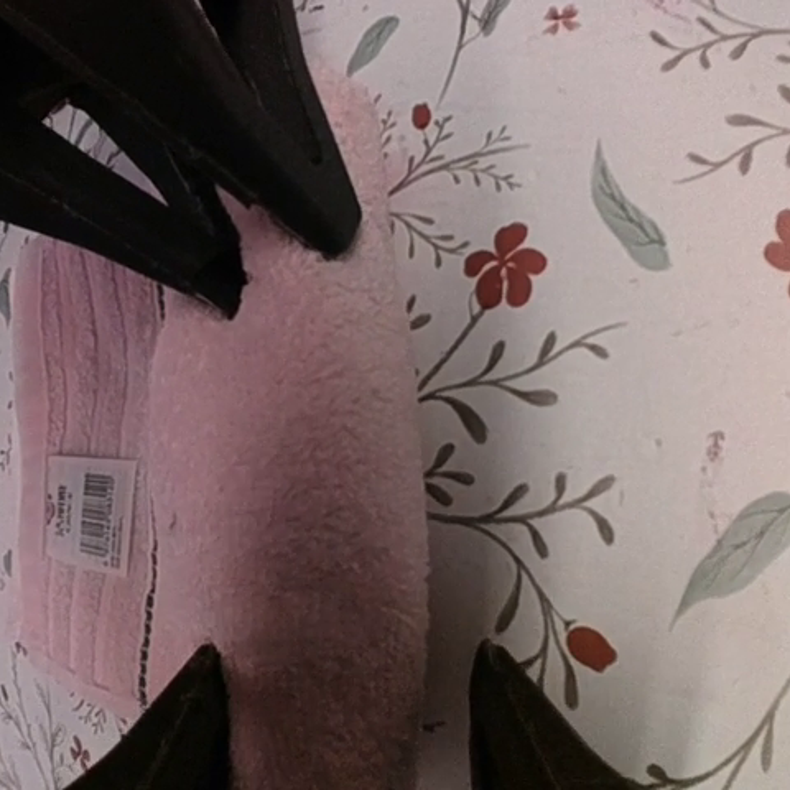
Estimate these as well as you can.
How far is the pale pink towel @ [79, 354] from the fingertips, broken down into sideways, up-down and forward-back?
Answer:
Left 0.094 metres, up 0.021 metres, forward 0.103 metres
Quick sanity check: is the white label closer than 0.06 metres to the end effector tips?
Answer:
No
